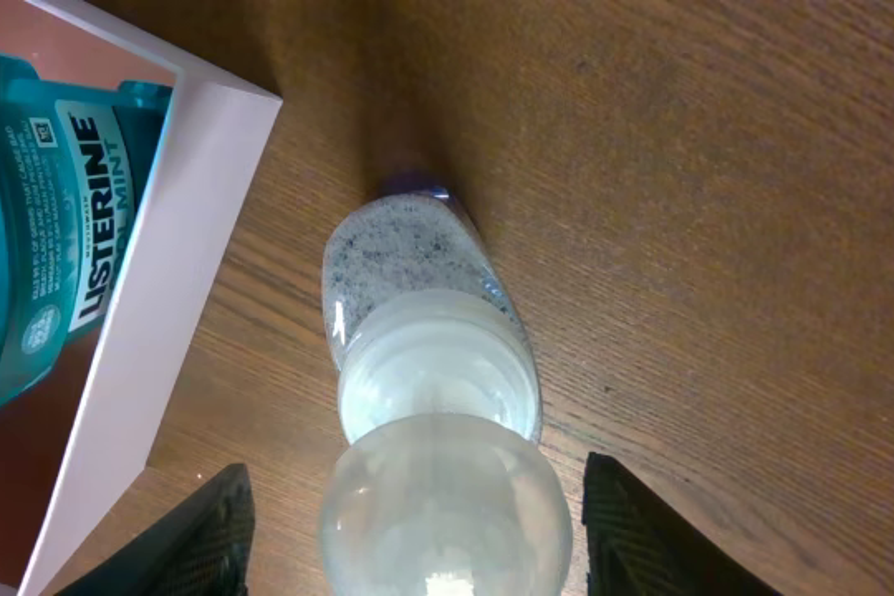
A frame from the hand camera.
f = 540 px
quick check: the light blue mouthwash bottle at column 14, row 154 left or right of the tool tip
left
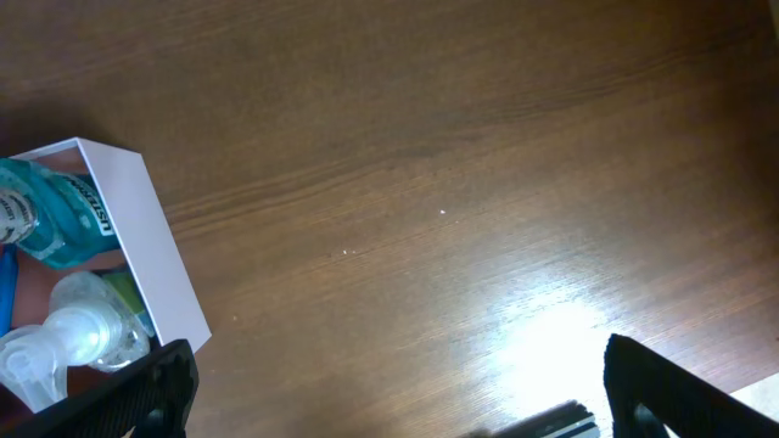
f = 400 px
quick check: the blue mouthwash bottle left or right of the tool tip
left
